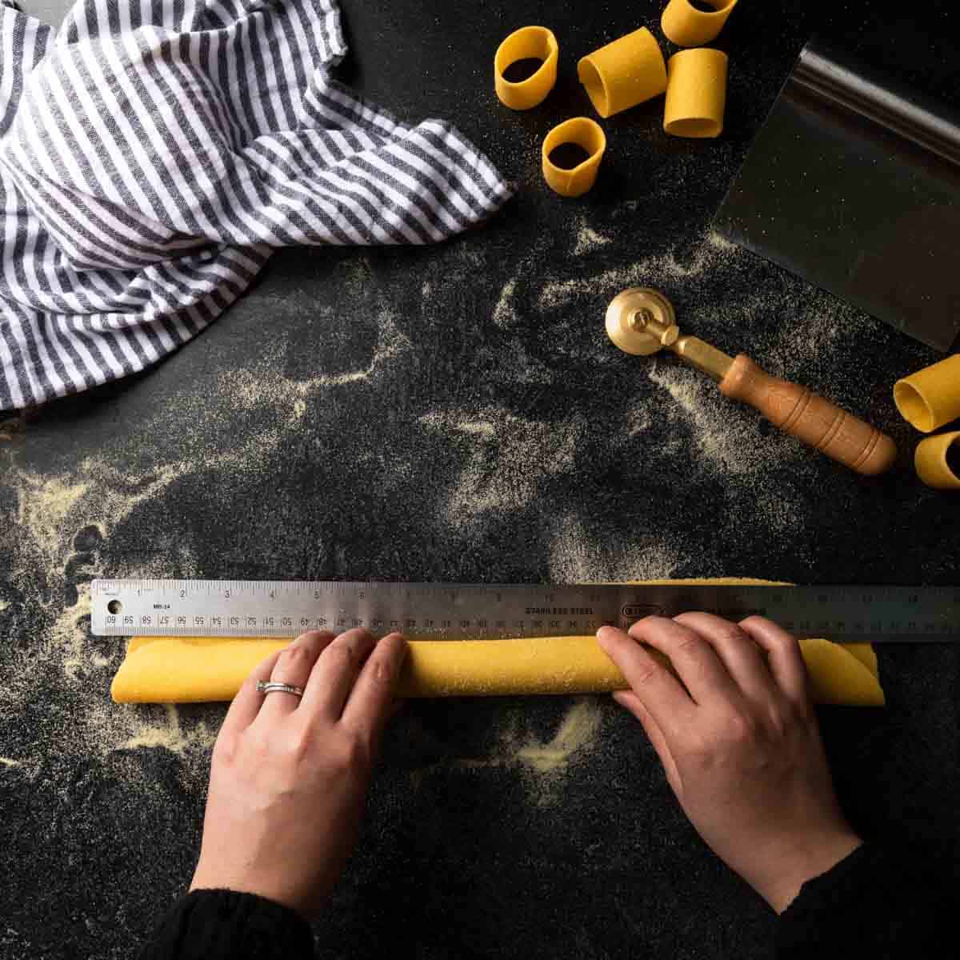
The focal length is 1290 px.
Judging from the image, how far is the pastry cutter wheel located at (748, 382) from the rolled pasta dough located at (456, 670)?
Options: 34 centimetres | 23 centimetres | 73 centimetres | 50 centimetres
23 centimetres
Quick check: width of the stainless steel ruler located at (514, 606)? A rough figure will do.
3 centimetres
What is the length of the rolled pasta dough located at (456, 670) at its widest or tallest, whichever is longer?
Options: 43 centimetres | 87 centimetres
43 centimetres
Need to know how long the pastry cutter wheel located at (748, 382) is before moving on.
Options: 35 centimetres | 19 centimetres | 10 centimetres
19 centimetres
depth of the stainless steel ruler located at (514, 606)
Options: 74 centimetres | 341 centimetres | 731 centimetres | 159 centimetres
74 centimetres
